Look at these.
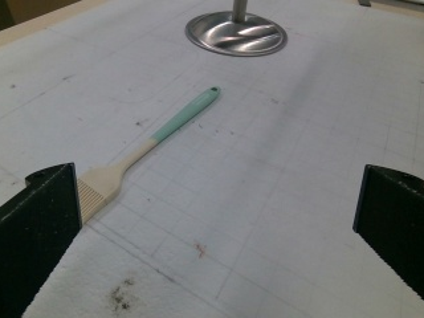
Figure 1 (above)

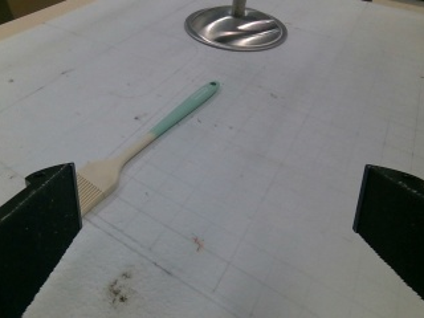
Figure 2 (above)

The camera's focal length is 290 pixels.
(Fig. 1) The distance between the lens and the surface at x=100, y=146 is 24.6 cm.
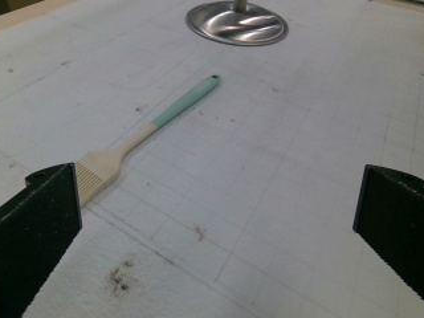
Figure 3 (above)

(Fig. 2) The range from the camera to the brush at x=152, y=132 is 25.3 cm.
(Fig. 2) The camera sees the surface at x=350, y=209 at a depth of 22.3 cm.
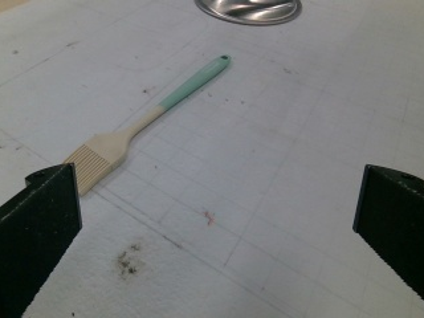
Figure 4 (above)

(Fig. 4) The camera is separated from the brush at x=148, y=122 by 23.4 cm.
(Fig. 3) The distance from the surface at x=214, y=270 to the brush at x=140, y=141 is 12.1 cm.
